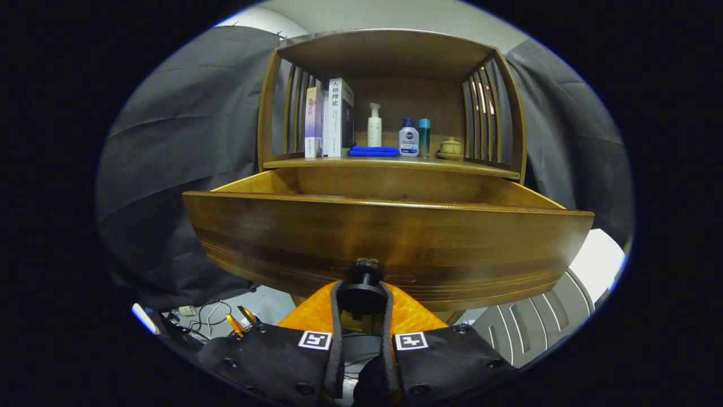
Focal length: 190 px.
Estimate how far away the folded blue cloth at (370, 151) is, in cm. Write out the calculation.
Actual span ≈ 13.4 cm
Opposite edges: (349, 151), (399, 151)
Span in the image = 399 − 349 = 50 px
Depth = focal length × actual span ÷ span in the image = 190 × 13.4 ÷ 50 = 50.9 cm
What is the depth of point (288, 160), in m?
0.392
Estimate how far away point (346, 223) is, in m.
0.139
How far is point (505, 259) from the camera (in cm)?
13.4
